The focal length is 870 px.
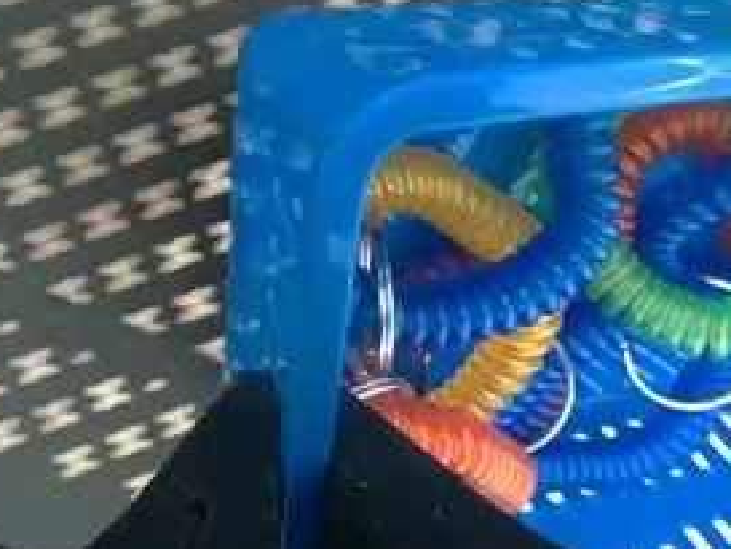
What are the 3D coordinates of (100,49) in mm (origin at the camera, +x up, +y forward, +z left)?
(41, 153, 49)

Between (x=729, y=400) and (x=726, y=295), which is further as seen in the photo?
(x=729, y=400)

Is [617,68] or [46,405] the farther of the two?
[46,405]

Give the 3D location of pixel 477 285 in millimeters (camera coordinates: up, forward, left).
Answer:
(-2, 145, -17)

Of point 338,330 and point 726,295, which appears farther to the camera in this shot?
point 726,295

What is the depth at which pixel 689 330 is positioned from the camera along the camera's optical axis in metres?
0.17

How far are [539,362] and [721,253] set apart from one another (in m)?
0.04

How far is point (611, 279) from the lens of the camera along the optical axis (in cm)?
16.2

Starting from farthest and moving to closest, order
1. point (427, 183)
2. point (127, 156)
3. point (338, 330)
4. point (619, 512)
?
point (619, 512)
point (127, 156)
point (427, 183)
point (338, 330)

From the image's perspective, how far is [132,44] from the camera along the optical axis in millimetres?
155

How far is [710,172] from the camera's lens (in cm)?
16.2

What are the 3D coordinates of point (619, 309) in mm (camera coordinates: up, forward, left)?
(-6, 166, -44)

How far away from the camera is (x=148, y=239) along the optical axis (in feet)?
0.55

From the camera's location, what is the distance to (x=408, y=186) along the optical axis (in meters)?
0.14

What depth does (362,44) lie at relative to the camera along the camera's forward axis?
0.296ft

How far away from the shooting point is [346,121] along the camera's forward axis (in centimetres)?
7.1

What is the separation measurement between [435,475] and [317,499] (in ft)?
0.04

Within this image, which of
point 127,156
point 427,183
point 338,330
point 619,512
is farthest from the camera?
point 619,512

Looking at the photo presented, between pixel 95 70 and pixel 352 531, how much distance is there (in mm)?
111

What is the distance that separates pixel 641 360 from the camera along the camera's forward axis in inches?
7.08

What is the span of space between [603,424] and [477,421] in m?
0.05

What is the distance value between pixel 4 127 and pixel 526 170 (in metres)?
0.09

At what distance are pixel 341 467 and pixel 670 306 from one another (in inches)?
3.99
